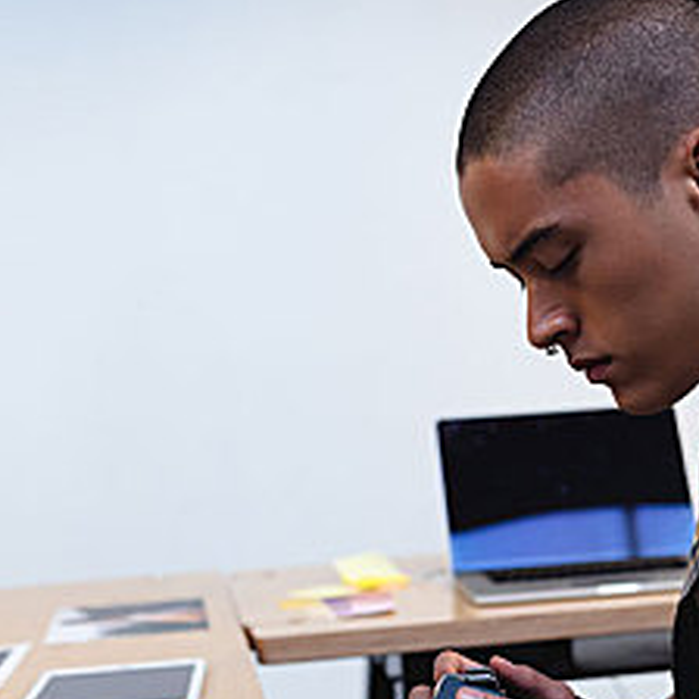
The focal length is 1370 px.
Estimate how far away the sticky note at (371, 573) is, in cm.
228.1
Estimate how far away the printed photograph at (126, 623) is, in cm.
195.6
